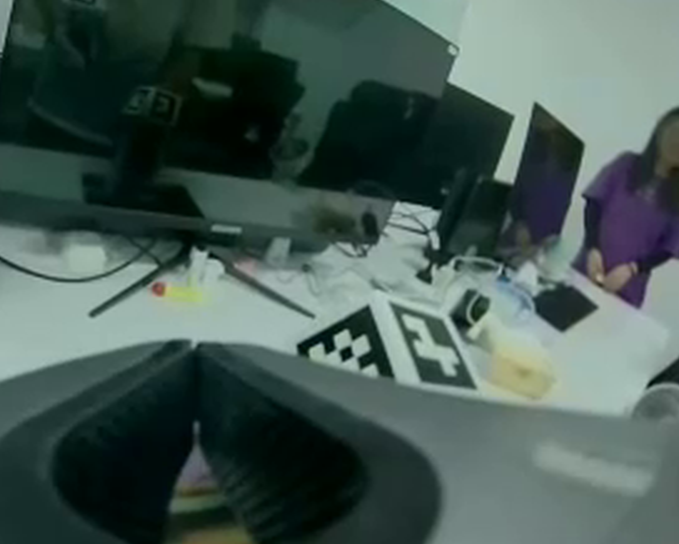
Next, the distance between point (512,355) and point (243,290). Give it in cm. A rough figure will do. 44 cm.
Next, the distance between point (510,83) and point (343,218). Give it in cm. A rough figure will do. 273 cm.
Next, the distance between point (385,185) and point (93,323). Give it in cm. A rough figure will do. 49 cm.
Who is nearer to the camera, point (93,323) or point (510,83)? Point (93,323).
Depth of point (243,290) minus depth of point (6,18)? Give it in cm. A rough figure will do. -83 cm.
